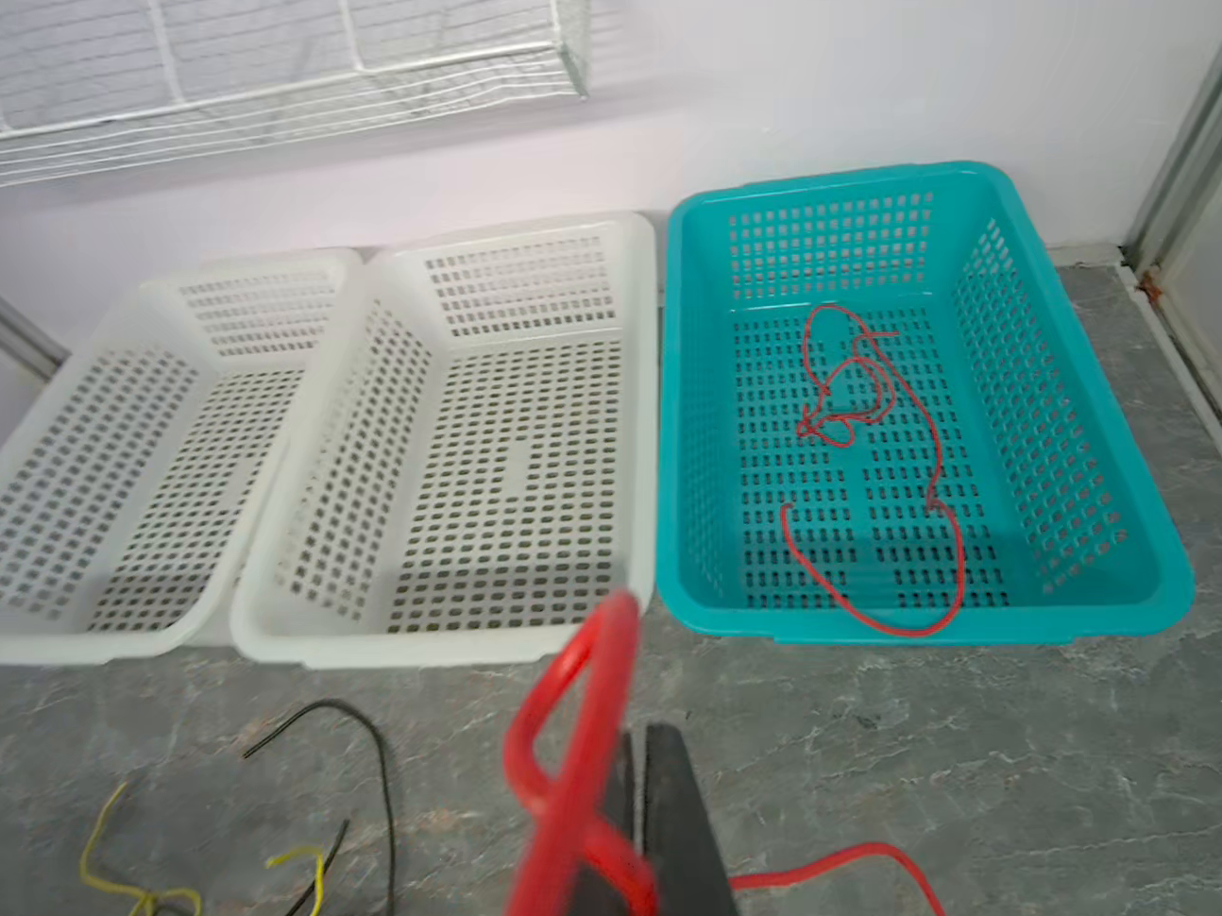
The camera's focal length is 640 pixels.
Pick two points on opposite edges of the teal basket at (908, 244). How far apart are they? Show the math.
Actual span ≈ 26.0 cm
Opposite edges: (662, 403), (1115, 403)
Span in pixels = 1115 - 662 = 453 px
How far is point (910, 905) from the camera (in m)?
0.34
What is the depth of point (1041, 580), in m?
0.40
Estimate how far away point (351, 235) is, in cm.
62.7
